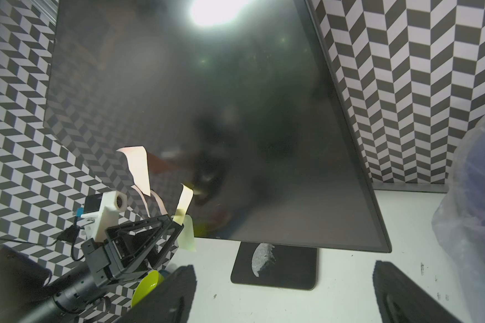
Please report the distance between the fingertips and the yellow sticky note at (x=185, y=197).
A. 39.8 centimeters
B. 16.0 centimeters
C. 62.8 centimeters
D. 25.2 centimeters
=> D.
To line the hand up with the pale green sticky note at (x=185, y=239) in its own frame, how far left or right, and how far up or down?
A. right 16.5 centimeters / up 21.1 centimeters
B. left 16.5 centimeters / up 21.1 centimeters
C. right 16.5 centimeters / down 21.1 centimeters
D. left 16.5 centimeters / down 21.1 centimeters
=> D.
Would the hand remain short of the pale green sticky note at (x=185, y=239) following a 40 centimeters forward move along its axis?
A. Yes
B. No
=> B.
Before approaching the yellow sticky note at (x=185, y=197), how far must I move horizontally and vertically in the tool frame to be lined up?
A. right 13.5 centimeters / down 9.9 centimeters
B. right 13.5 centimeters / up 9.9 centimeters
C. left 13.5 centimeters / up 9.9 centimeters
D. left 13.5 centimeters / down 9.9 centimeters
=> D.
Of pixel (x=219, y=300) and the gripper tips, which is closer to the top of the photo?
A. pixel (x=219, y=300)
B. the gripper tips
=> B.
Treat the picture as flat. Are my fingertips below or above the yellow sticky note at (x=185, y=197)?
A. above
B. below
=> B.
